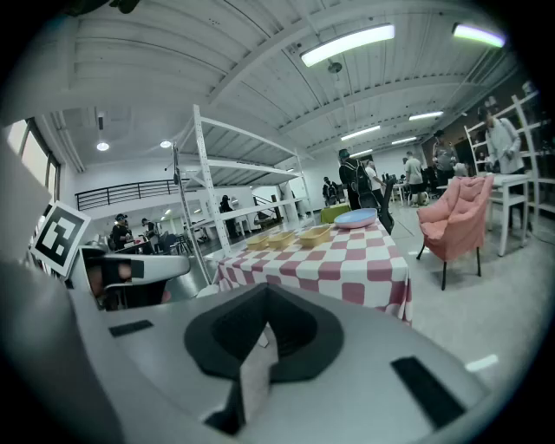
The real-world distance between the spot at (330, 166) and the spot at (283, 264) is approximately 18.1 ft.
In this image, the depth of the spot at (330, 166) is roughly 15.8 ft.
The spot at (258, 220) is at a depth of 9.2 ft.
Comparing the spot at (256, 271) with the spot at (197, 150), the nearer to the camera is the spot at (256, 271).
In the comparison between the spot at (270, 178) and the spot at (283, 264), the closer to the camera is the spot at (283, 264).
